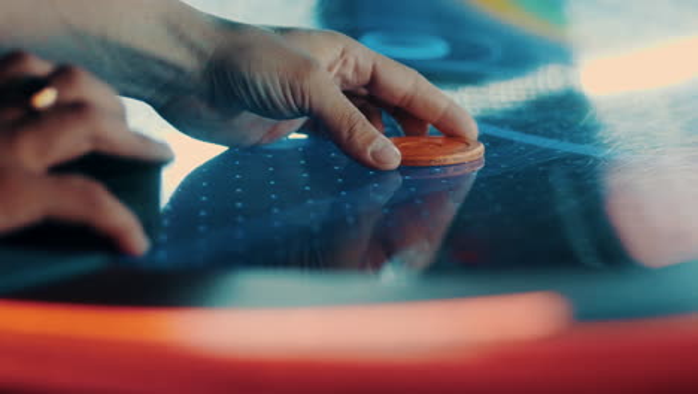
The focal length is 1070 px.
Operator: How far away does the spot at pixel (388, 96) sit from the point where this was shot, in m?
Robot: I'd estimate 0.835 m.
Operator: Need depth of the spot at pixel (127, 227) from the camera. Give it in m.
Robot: 0.533 m, roughly.
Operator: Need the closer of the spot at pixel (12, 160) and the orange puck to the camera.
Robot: The spot at pixel (12, 160), by the look of it.
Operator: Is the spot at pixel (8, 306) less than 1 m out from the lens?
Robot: Yes
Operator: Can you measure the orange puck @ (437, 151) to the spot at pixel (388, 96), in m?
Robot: Close to 0.124 m.
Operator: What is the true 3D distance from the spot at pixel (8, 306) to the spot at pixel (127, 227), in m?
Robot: It comes to 0.073 m.
